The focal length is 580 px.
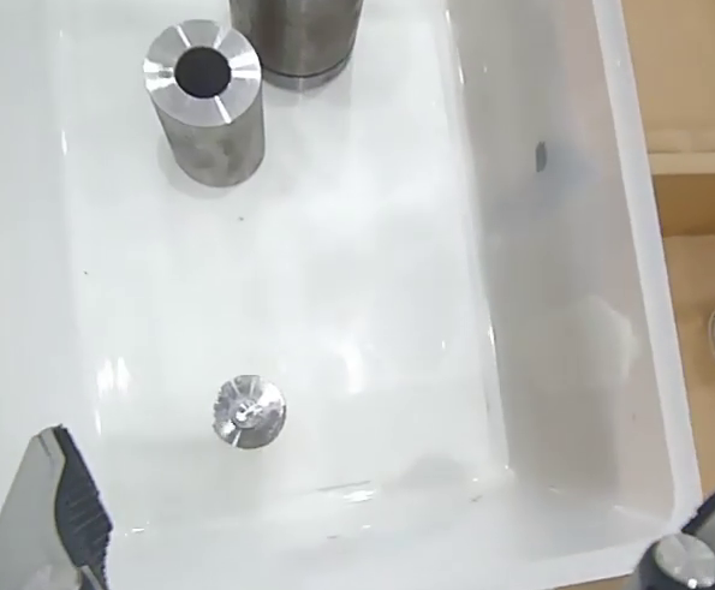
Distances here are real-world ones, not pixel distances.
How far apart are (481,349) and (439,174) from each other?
78mm

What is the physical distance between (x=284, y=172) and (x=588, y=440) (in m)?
0.161

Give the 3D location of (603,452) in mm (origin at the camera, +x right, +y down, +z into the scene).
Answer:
(80, 51, 178)

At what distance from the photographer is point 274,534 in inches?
8.55

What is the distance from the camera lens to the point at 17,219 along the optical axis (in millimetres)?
224

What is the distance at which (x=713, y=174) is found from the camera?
7.95 inches

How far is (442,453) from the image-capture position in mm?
236

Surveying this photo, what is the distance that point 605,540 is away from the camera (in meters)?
0.152

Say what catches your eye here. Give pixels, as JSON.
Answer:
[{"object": "clear tray", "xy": [619, 282]}]

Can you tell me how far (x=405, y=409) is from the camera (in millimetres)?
238

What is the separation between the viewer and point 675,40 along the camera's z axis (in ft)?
0.933

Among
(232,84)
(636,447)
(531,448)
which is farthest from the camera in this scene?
(531,448)

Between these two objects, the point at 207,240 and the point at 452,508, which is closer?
the point at 452,508

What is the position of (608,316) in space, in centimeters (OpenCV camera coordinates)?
(7.6, 0.6, 17.2)

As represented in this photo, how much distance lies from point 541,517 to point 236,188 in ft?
0.576

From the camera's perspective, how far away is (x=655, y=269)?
158mm

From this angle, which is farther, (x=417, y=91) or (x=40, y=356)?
(x=417, y=91)

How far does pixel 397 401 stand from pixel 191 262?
100mm
